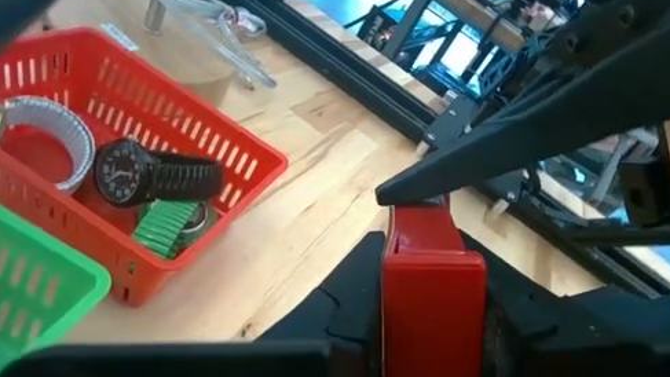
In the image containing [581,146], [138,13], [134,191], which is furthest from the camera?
[138,13]

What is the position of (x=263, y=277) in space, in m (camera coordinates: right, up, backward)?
(-0.043, -0.054, -0.279)

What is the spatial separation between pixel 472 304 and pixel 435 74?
2.867 meters

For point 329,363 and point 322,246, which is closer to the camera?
point 329,363

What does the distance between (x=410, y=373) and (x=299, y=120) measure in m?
0.374

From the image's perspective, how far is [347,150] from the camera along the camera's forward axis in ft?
1.413

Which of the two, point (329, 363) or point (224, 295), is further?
point (224, 295)

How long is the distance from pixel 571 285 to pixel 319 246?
283 mm

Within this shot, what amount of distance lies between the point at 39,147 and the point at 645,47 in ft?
0.968

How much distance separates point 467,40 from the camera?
2.890 m

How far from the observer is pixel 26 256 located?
175 millimetres

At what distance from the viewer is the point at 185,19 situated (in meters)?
0.374

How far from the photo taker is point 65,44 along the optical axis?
0.271m

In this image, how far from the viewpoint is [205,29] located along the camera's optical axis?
401mm

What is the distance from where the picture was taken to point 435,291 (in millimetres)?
70

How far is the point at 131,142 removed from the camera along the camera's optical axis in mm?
248

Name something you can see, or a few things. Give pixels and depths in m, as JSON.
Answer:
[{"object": "red rectangle", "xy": [434, 279], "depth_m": 0.070}]

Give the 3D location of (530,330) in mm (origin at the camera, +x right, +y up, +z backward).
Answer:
(27, -19, -59)
